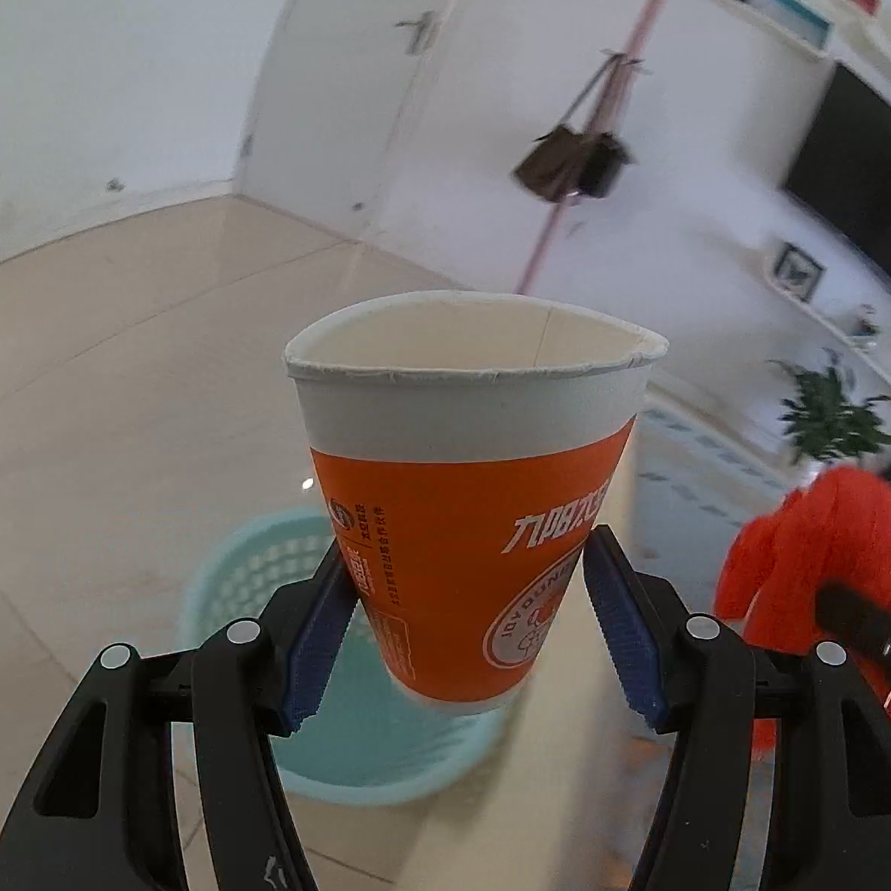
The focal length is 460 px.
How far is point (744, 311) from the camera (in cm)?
145.4
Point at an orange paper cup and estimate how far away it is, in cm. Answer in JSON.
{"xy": [469, 423], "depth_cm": 6.9}
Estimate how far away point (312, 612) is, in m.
0.082
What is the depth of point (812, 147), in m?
1.021
